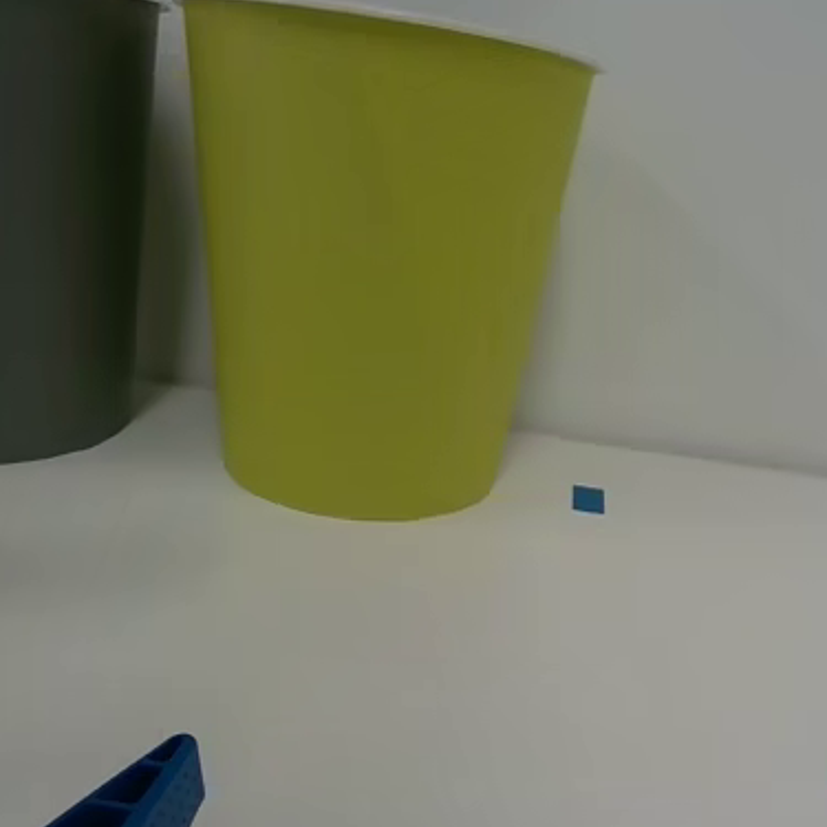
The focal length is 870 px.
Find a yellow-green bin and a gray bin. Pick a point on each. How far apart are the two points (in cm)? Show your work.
Yellow-green bin: at (380, 241), depth ≈ 37.8 cm
Gray bin: at (73, 89), depth ≈ 38.8 cm
Gap in the image plane ≈ 15.9 cm
Depth gap = 38.8 - 37.8 = 1.0 cm
Total distance = sqrt(gap in the image plane^2 + depth gap^2) = sqrt(15.9^2 + 1.0^2) = 15.9 cm
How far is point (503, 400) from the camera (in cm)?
46.3
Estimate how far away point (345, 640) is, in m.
0.343
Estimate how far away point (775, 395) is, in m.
0.599
